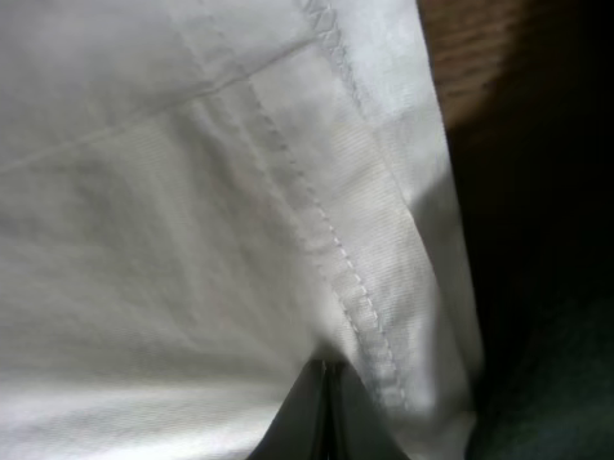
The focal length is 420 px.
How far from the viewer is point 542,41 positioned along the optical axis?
0.225 ft

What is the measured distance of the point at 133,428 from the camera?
4.31 inches

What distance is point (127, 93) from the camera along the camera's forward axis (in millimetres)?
87

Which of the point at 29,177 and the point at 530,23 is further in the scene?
the point at 29,177

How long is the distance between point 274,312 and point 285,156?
35 mm

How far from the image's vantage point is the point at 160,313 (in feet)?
0.327

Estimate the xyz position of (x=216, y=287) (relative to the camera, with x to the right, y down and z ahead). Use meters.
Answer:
(-0.020, 0.013, 0.096)

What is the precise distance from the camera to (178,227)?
0.308 ft

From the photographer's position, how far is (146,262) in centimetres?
9.7

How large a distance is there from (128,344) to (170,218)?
3.4cm

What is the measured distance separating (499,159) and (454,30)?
2.5 centimetres

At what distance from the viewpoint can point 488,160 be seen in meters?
0.077

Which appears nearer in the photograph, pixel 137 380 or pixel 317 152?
pixel 317 152

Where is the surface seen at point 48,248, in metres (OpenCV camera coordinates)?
(-0.059, 0.004, 0.098)

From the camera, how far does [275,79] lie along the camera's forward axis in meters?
0.081

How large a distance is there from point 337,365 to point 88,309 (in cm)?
6.0

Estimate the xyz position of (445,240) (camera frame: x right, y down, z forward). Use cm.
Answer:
(2.8, 0.2, 8.4)

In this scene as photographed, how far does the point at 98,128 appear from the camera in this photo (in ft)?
0.297

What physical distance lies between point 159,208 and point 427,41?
64 millimetres
